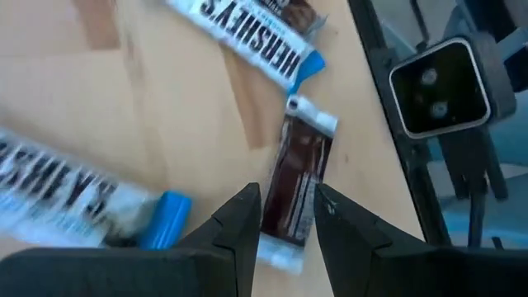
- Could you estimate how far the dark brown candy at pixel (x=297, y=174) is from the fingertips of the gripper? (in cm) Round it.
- 2 cm
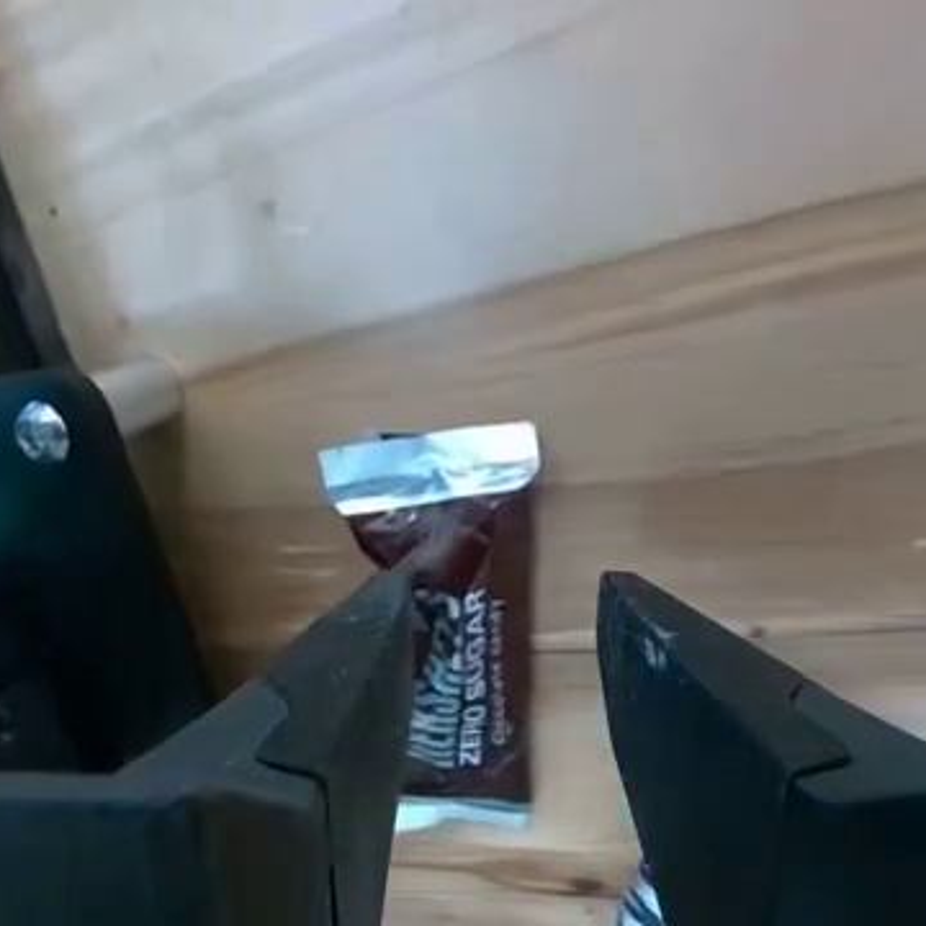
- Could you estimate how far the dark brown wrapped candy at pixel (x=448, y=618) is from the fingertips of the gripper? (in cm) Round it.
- 2 cm
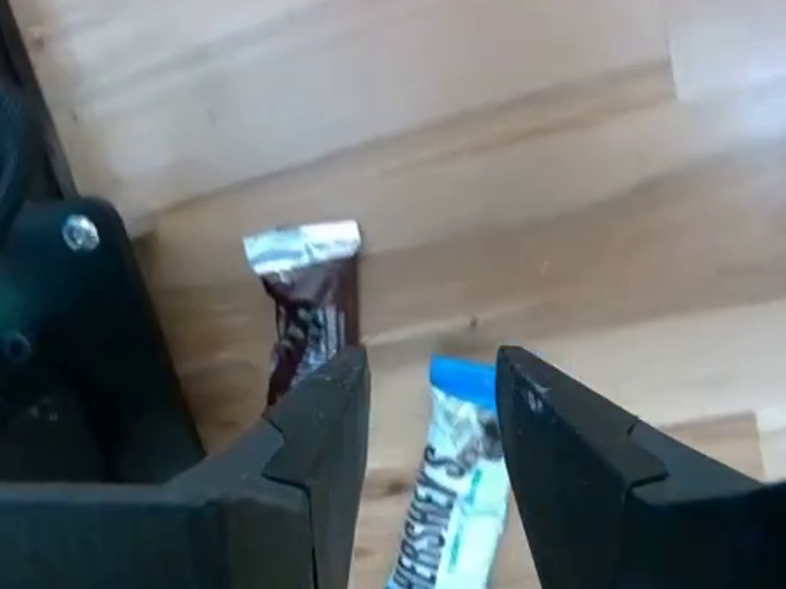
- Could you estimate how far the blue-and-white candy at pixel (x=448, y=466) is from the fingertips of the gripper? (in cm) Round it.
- 7 cm
